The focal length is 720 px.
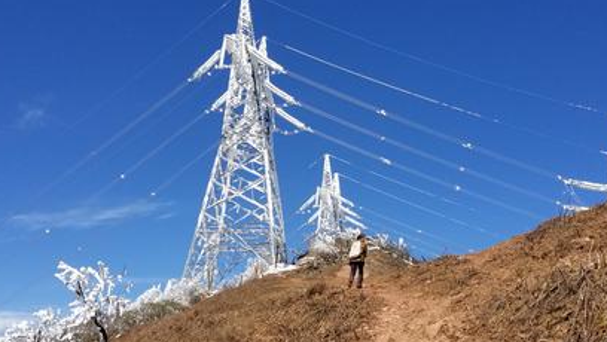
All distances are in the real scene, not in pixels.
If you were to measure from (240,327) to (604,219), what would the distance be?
8.08 meters

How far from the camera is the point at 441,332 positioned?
1089 cm

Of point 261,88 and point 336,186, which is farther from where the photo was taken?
point 336,186

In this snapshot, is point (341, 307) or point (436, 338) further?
point (341, 307)

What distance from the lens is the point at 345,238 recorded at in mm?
32720

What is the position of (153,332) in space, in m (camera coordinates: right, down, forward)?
(-4.90, 5.30, 23.45)

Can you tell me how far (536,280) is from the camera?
34.3 ft

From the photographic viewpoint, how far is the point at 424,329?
37.7 feet

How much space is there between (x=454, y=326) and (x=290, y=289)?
12.0 metres

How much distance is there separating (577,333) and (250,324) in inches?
362

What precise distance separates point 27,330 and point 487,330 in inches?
449

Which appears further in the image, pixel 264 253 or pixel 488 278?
pixel 264 253

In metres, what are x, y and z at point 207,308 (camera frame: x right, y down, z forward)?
(-3.18, 4.56, 23.68)

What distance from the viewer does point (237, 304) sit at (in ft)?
74.0

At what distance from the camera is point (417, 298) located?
14.4m

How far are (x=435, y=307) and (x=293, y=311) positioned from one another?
337cm

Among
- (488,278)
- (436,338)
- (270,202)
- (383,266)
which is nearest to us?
(436,338)

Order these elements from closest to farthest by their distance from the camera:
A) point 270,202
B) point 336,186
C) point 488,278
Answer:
point 488,278 < point 270,202 < point 336,186

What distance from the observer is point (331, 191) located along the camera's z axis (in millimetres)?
59855

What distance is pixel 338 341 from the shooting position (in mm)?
11249

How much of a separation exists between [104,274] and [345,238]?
17.2 metres

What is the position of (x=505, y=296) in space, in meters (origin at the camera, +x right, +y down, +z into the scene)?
(3.02, 1.89, 10.66)

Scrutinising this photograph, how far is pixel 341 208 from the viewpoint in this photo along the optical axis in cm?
5990
